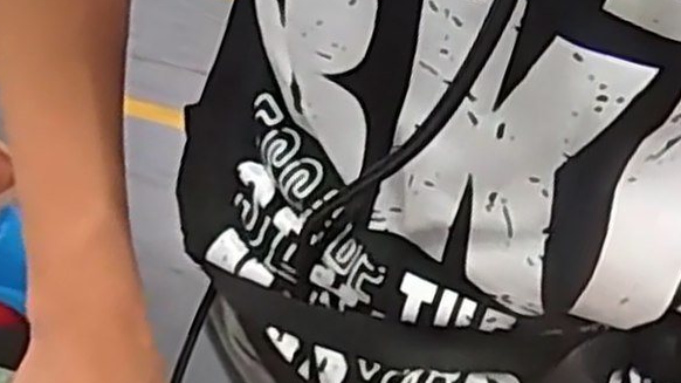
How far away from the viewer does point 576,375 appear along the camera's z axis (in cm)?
35.1

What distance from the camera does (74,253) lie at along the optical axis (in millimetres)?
445

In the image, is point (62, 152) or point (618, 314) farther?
point (62, 152)

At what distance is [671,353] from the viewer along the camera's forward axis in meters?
0.35

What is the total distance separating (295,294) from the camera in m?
0.42

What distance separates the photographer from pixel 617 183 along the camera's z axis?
0.928 ft

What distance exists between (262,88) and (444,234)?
0.344ft

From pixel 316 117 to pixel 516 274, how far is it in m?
0.09

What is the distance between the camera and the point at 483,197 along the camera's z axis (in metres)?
0.31

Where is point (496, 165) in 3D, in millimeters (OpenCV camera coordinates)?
(51, -8, 302)

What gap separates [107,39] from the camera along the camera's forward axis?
0.46 m

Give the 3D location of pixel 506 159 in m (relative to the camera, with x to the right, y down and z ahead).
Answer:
(0.053, -0.010, 0.297)

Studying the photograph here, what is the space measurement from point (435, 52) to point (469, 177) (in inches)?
1.91

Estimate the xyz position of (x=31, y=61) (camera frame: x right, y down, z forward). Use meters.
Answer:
(-0.139, -0.059, 0.435)

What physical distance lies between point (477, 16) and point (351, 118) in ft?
0.21

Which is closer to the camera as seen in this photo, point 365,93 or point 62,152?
point 365,93

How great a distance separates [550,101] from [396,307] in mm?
129

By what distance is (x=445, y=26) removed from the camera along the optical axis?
0.28 metres

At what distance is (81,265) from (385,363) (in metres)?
0.15

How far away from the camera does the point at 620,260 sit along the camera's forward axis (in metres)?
0.30
